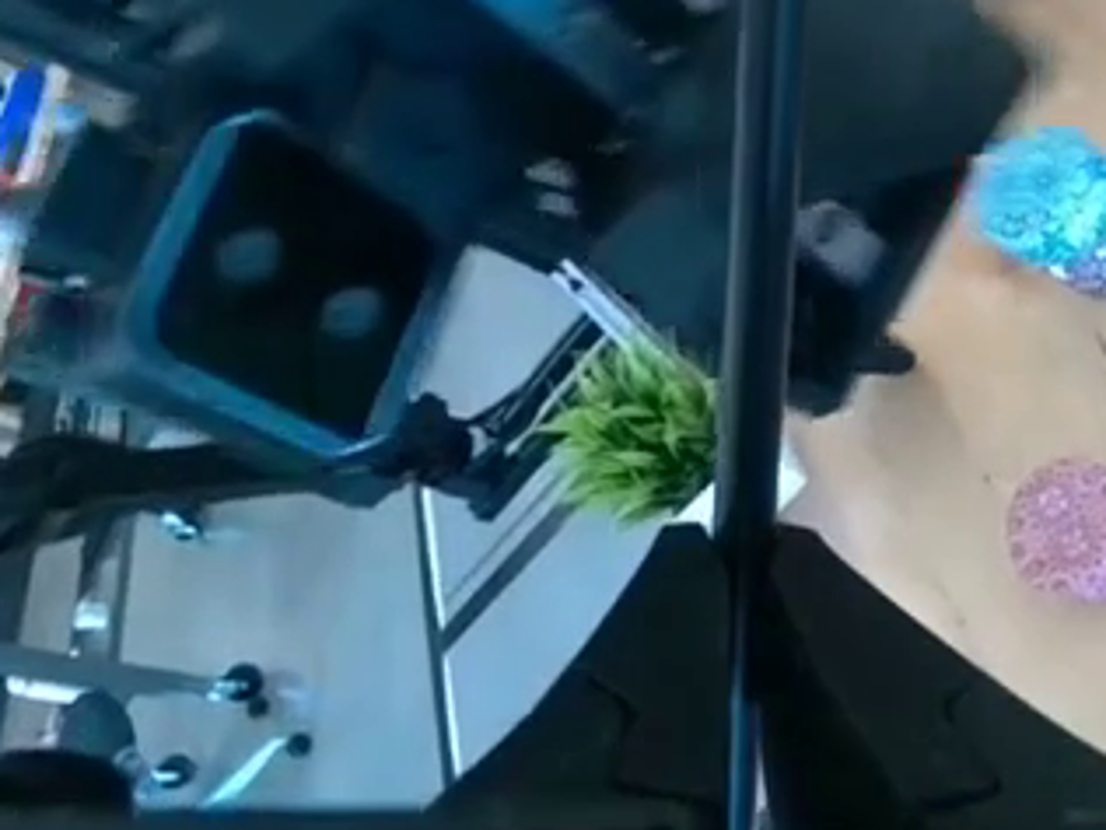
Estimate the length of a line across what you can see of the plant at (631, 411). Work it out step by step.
Real size ≈ 9.8 cm
Edges: (622, 520), (637, 352)
Size in the image = √((637 - 622)² + (520 - 352)²) = 169 px
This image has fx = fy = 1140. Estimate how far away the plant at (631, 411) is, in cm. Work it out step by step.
Depth = focal length × real size / size in the image = 1140 × 9.8 / 169 = 66.1 cm
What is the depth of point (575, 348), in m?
0.932
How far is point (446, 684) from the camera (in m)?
2.698
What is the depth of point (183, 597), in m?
4.444
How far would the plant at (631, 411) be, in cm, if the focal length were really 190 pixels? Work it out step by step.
Depth = focal length × real size / size in the image = 190 × 9.8 / 169 = 11.0 cm
